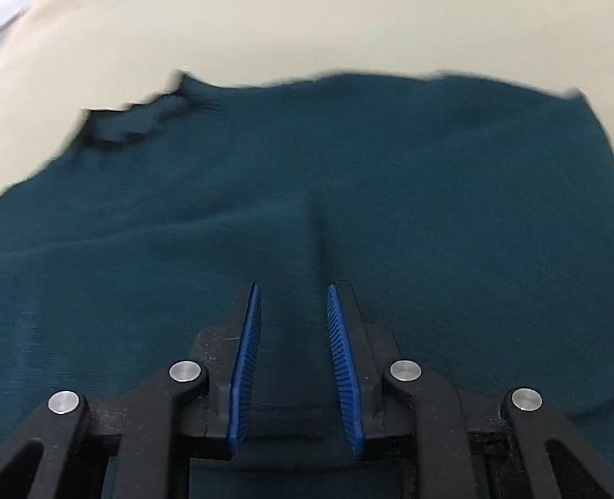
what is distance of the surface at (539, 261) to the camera 5.4 in
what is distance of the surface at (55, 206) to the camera 8.6 in
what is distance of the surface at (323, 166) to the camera 7.3 in
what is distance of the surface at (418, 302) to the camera 5.7 in
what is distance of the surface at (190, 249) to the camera 7.0 in
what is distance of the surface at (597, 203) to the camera 5.5 in
